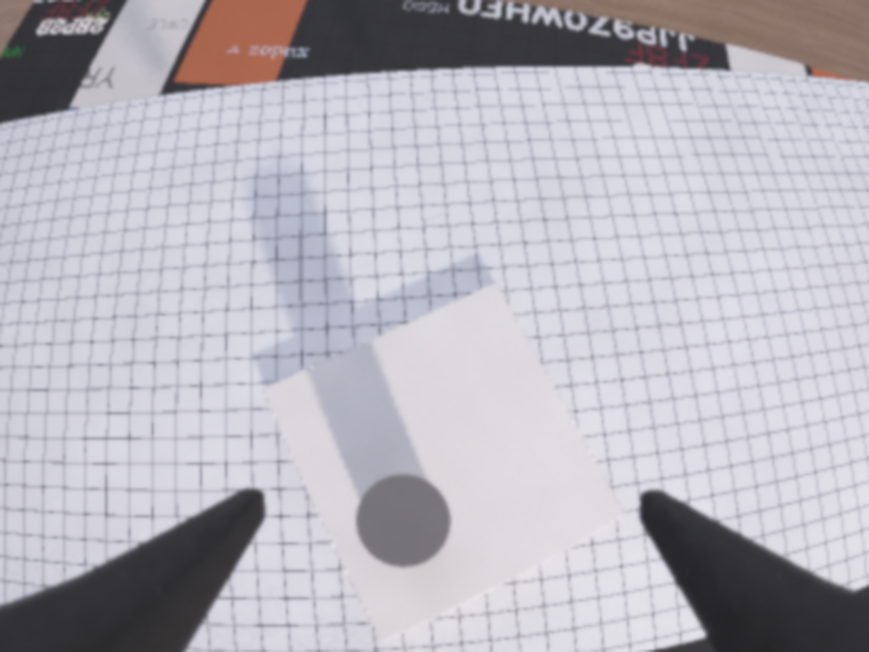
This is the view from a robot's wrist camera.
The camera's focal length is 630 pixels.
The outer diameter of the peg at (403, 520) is 2.6 cm.
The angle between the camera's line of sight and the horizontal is 72°.
